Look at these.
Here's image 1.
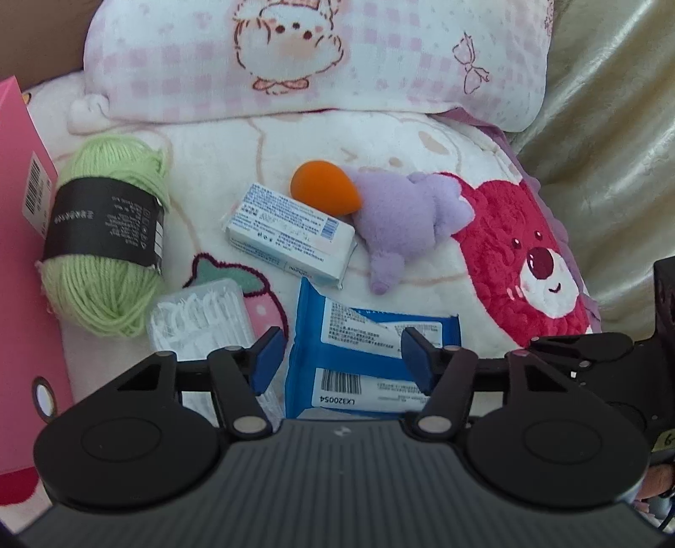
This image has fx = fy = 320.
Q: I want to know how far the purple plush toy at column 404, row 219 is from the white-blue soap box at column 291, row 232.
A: The real-world distance between the purple plush toy at column 404, row 219 and the white-blue soap box at column 291, row 232 is approximately 0.078 m.
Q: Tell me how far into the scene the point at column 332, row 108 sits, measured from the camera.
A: The estimated depth of the point at column 332, row 108 from the camera is 0.276 m.
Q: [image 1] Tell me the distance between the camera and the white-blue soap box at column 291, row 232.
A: The camera sees the white-blue soap box at column 291, row 232 at a depth of 0.197 m.
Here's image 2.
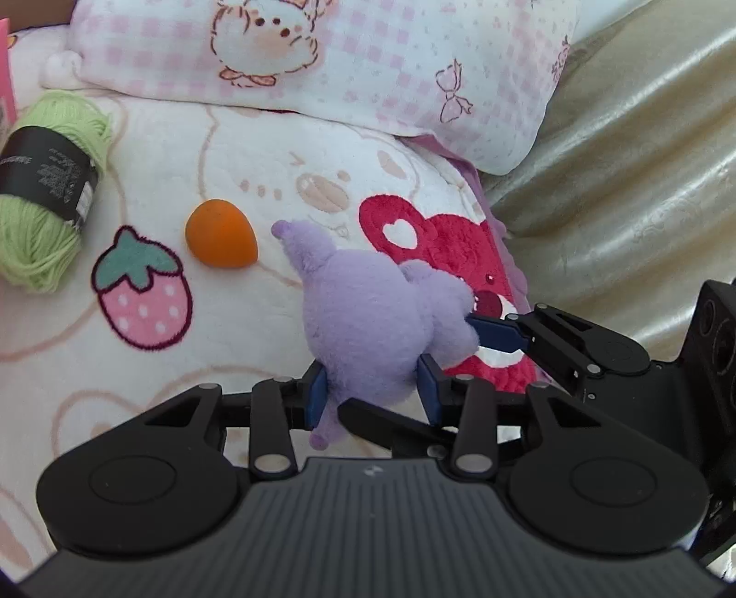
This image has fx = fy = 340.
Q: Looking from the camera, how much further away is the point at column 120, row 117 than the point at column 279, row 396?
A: Relative to the camera, the point at column 120, row 117 is deeper than the point at column 279, row 396 by 0.100 m.
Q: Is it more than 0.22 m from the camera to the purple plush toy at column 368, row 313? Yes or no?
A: no
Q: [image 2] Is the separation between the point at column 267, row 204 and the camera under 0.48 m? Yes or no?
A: yes
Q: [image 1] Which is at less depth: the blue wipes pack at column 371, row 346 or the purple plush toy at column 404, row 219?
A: Between the purple plush toy at column 404, row 219 and the blue wipes pack at column 371, row 346, the nearer to the camera turns out to be the blue wipes pack.
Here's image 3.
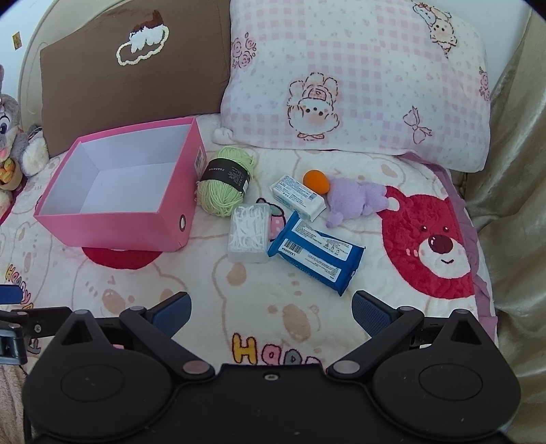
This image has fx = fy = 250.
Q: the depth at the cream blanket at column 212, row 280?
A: The distance from the camera to the cream blanket at column 212, row 280 is 0.332 m.
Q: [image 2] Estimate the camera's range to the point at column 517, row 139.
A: From the look of it, the point at column 517, row 139 is 0.420 m from the camera.
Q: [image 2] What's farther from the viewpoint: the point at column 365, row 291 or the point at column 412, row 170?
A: Of the point at column 365, row 291 and the point at column 412, row 170, the more remote from the camera is the point at column 412, row 170.
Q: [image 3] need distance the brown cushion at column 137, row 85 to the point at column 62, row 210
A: Between the brown cushion at column 137, row 85 and the point at column 62, row 210, the distance is 0.303 m.
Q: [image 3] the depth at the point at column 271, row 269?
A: From where the picture was taken, the point at column 271, row 269 is about 0.339 m away.
